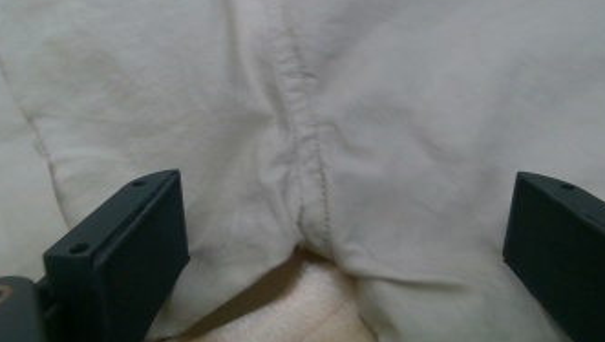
Query: Relative to the spot at (24,322), how far back does the spot at (501,97) sit? In inches, please.
Result: about 2.3 inches
Query: Relative to the spot at (154,240), how far back does the spot at (375,86) sit? In inches, please.
Result: about 1.5 inches
Query: Need depth of the spot at (370,333) from the camera. In inches, please.
Result: about 3.7 inches
Query: what depth is the spot at (355,121) at
In inches, please.
Result: about 4.2 inches
Query: please estimate depth for the spot at (362,117)
In inches, please.
Result: about 4.2 inches
Query: dist the spot at (362,117) to the spot at (355,121)? In inches, please.
Result: about 0.1 inches
